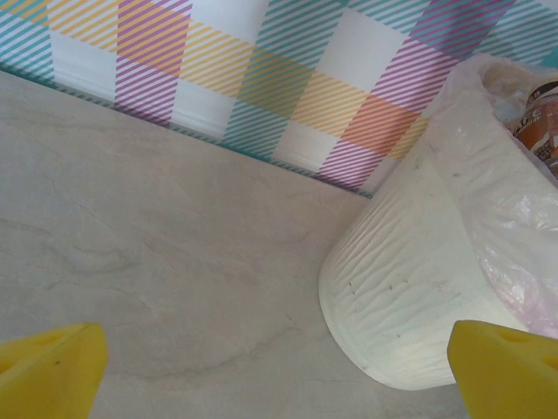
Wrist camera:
Q1. Depth of point column 350, row 74 from the viewer? Answer in mm. Roughly is fine. Don't use digits.
A1. Four hundred seventy-one millimetres

Q2. Relative to the camera, is point column 407, row 175 nearer than point column 496, row 47? Write 1 for yes and 0 for no.
A2. 1

Q3. From where this photo was taken, how far away is point column 452, row 207? Answer in mm. Roughly is fine. Don't use digits.
A3. Two hundred fifty-four millimetres

